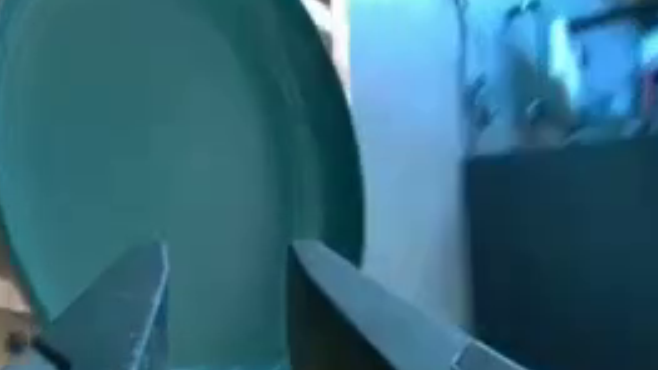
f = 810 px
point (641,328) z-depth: 263.1 cm.
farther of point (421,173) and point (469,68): Point (469,68).
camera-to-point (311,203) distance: 35.6 cm.
